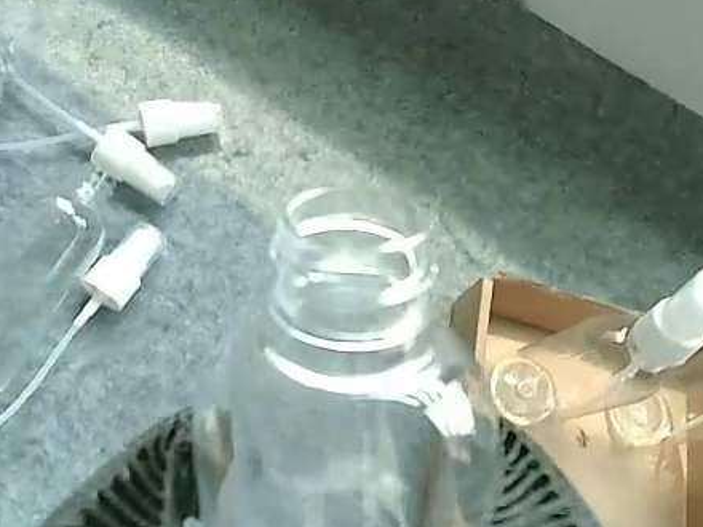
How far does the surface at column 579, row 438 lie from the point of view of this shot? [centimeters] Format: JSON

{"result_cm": 38.7}

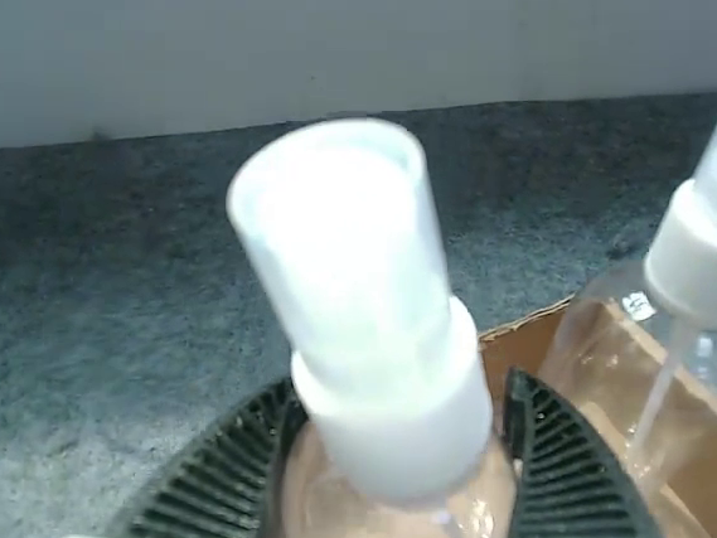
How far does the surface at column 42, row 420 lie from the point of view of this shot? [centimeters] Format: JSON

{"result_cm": 20.4}

